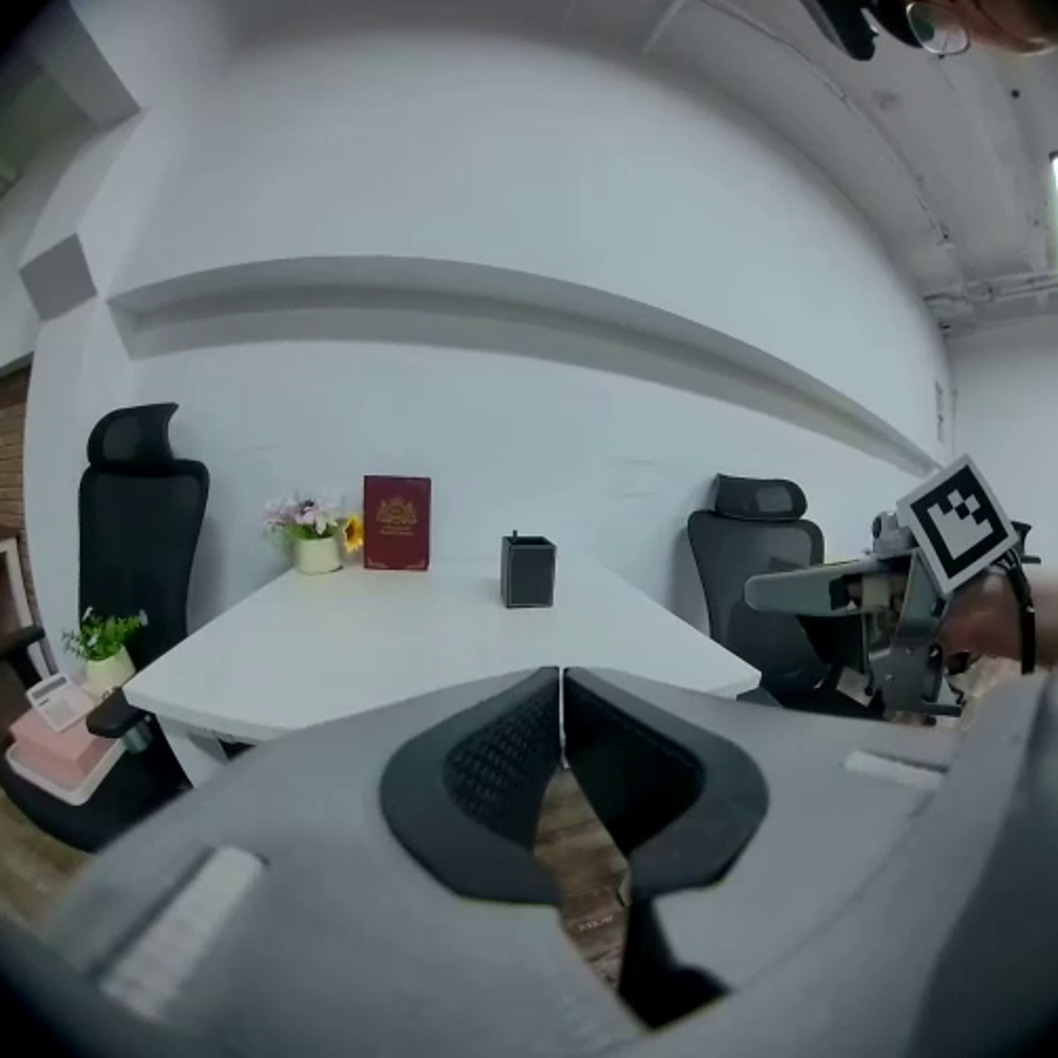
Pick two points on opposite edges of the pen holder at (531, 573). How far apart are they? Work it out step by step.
True span ≈ 9.3 cm
Opposite edges: (501, 570), (554, 570)
Span in pixels = 554 - 501 = 53 px
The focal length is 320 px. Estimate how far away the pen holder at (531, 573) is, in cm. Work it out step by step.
Distance from the camera = focal length * true span / span in pixels = 320 * 9.3 / 53 = 56.2 cm
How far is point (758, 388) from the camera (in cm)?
107.1
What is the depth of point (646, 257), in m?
0.717
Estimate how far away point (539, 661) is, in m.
0.394
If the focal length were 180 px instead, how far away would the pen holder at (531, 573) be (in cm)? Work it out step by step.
Distance from the camera = focal length * true span / span in pixels = 180 * 9.3 / 53 = 31.6 cm
